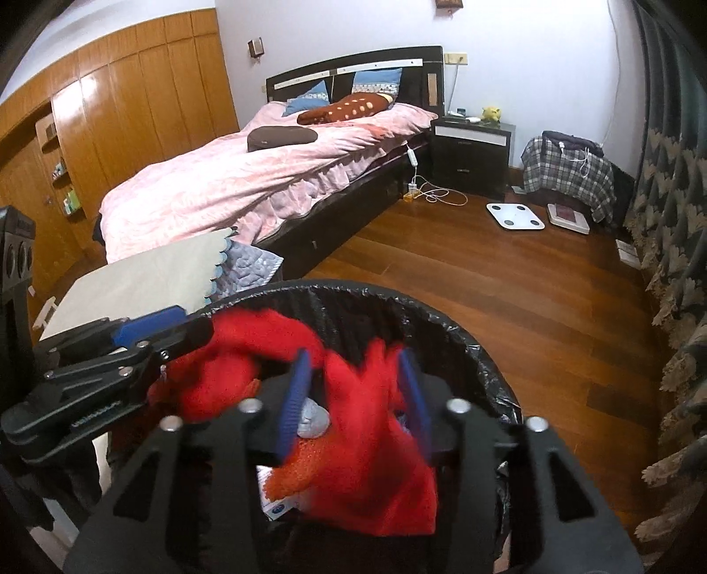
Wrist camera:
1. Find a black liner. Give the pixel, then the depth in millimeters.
<376, 294>, 277 millimeters
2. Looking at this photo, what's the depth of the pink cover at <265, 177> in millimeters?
840
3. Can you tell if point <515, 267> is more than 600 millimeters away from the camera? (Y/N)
Y
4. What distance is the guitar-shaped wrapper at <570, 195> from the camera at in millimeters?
No guitar-shaped wrapper visible
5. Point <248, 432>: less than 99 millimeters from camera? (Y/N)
Y
